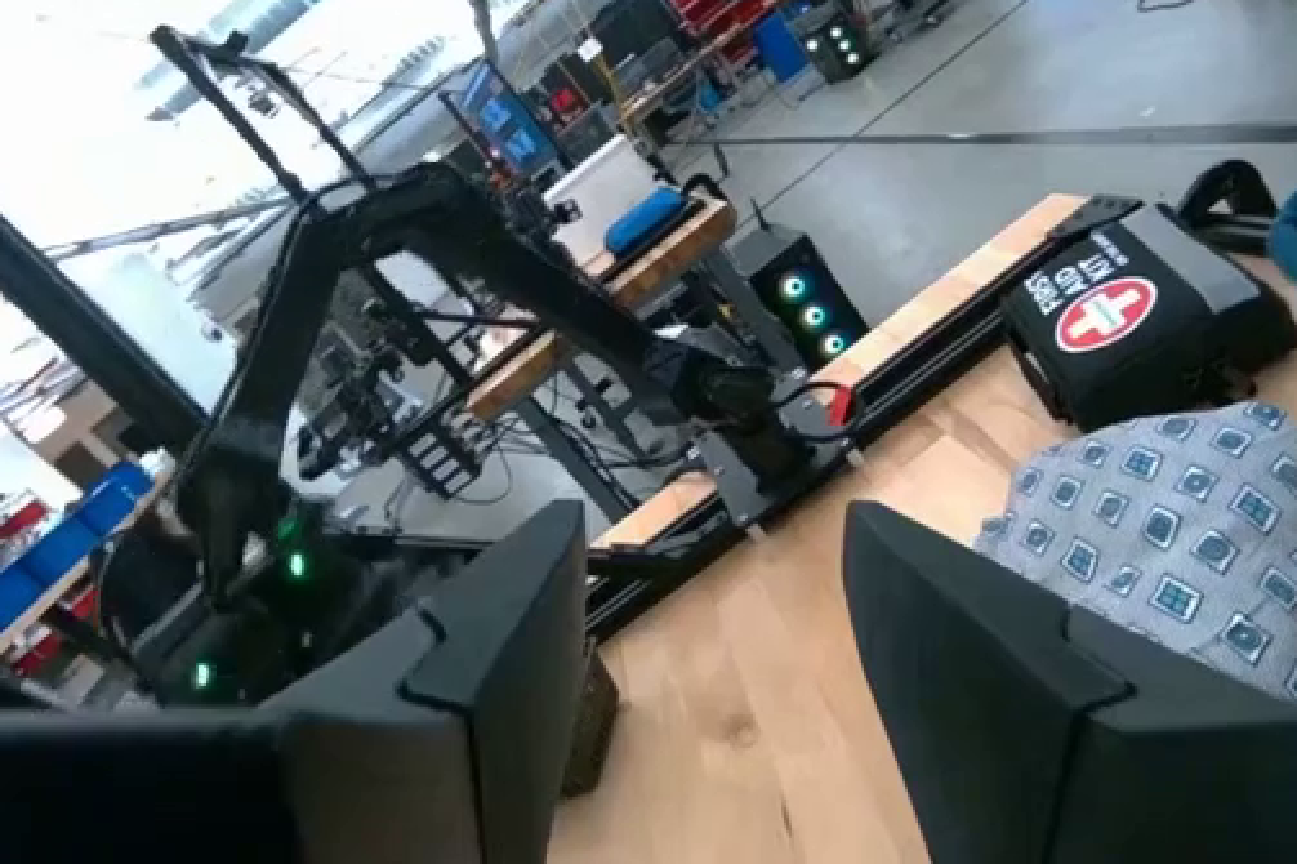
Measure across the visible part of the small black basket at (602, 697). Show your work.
Actual size ≈ 9.5 cm
Edges: (582, 793), (604, 666)
Apparent size = sqrt((604 - 582)^2 + (793 - 666)^2) = 129 px
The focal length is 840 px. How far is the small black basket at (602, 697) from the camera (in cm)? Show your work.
Distance = focal length * actual size / apparent size = 840 * 9.5 / 129 = 61.9 cm
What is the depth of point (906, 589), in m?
0.087
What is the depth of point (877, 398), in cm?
74.2
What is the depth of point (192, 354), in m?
4.572
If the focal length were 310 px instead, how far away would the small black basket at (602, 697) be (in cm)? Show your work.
Distance = focal length * actual size / apparent size = 310 * 9.5 / 129 = 22.8 cm
